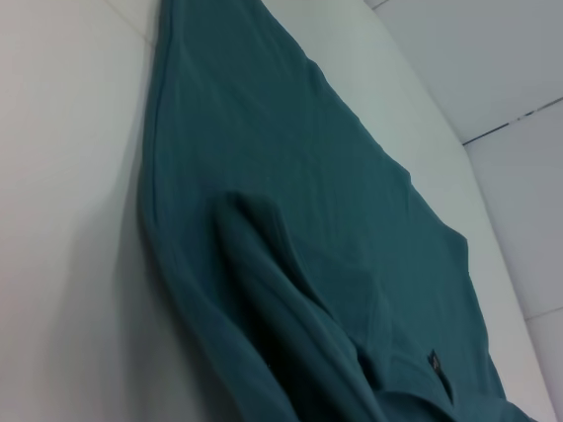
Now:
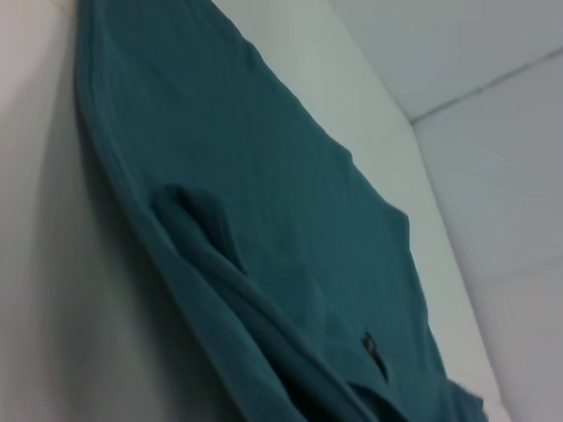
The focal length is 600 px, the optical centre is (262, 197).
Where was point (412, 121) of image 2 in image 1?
[465, 142]
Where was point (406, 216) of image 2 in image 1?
[465, 239]
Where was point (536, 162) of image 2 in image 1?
out of view
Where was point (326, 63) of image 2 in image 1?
[381, 85]
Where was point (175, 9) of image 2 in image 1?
[244, 32]
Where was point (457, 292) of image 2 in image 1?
[514, 319]
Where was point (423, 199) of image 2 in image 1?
[477, 222]
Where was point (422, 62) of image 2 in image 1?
[476, 84]
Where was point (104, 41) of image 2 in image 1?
[183, 63]
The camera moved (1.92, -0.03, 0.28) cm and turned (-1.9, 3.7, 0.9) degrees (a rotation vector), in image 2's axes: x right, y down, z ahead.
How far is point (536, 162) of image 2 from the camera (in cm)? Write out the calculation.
Same point in image 1: out of view, so can't triangulate
Depth ≈ 104.9 cm
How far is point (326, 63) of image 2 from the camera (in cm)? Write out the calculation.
Same point in image 1: (381, 85)
Lens distortion: small
Corrected for the turn = (381, 85) rotated by (1.9, -3.7, -0.9) degrees = (340, 64)
Parallax in x = 340 − 326 = 14 px
Pixels from centre = 340 − 262 = 78 px
Depth = (focal length × move right − pixels from centre × move ahead) / parallax = (600 × 1.92 − 78 × 0.28) / 14 = (1152 − 21.84) / 14 = 1130.16 / 14 = 80.7 cm
